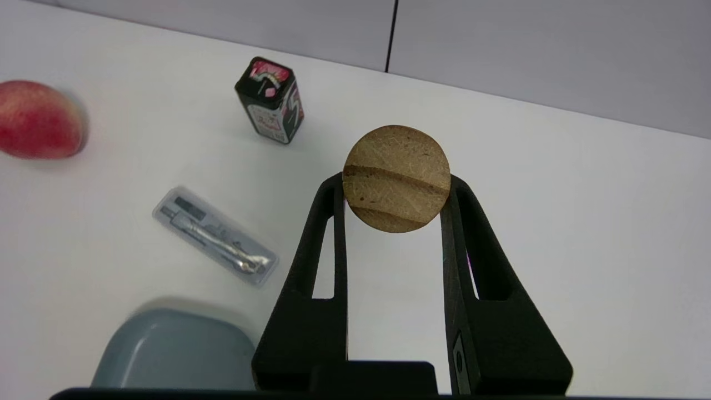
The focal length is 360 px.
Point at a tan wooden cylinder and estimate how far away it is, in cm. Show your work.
Position in the image: (397, 178)
Opposite edges: (396, 125), (396, 233)
Span in the image = 233 - 125 = 108 px
Actual span ~ 2.6 cm
Distance = focal length * actual span / span in the image = 360 * 2.6 / 108 = 8.7 cm
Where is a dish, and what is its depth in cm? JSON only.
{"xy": [167, 355], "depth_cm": 31.4}
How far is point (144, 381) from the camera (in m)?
0.31
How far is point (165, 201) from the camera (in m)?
0.34
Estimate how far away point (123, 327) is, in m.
0.30
